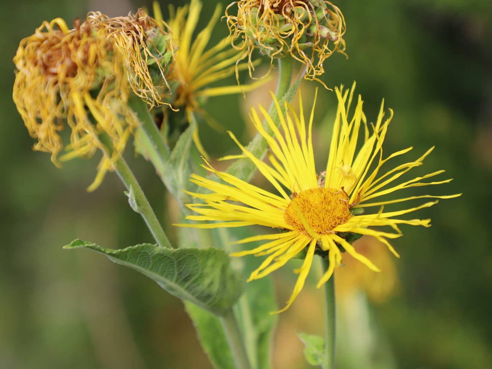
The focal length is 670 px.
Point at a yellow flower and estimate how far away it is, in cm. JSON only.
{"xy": [315, 192], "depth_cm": 18.5}
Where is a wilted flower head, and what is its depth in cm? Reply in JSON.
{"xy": [73, 90], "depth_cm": 16.9}
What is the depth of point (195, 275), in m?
0.178
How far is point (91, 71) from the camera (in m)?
0.170
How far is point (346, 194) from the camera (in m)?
0.178
